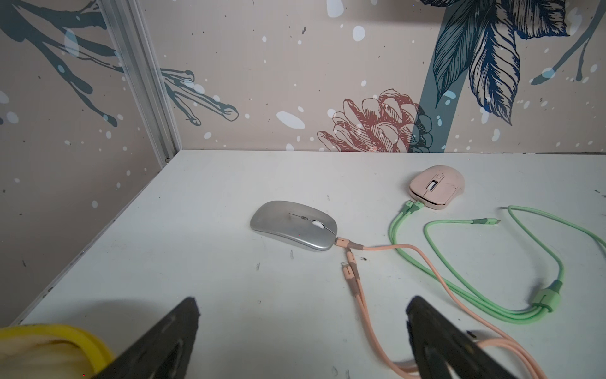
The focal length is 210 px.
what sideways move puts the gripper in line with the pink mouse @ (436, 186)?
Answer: 19.9 centimeters to the right
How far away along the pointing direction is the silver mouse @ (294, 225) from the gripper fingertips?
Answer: 14.8 centimeters
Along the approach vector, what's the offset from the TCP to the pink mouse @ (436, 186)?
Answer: 21.6 centimeters
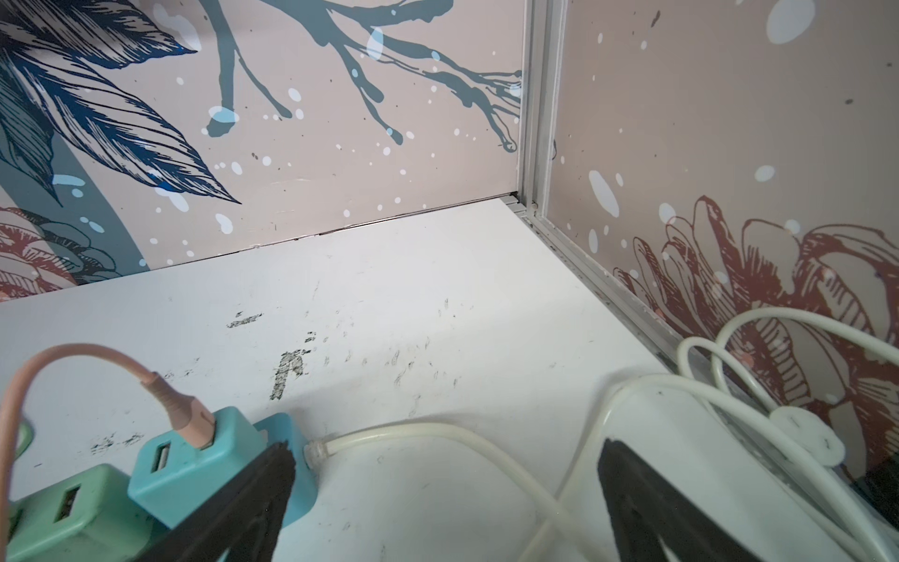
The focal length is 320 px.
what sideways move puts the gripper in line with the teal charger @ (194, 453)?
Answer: 11.0 centimeters to the left
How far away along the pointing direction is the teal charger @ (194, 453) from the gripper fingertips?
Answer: 2.6 centimeters
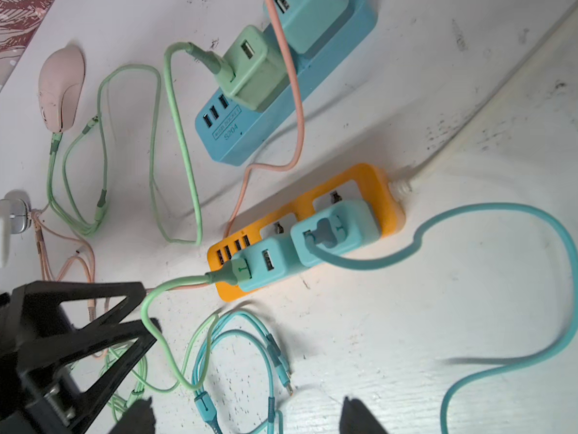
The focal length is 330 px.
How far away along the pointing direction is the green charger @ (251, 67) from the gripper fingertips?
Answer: 16.6 centimeters
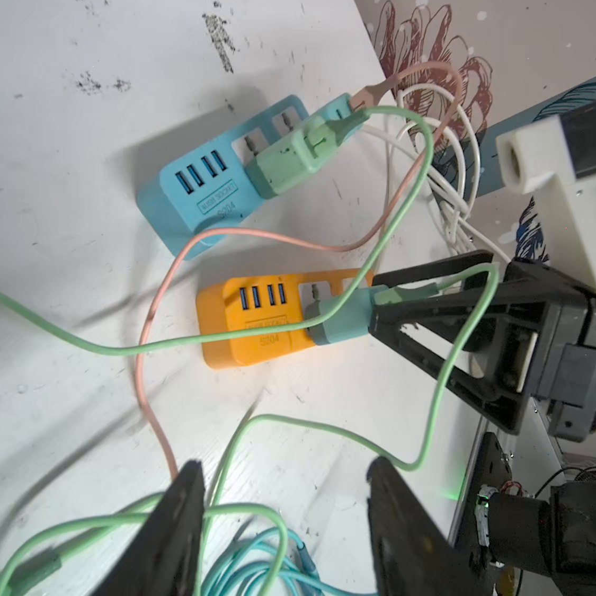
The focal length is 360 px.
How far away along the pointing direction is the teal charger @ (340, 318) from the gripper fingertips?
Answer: 12.2 centimeters
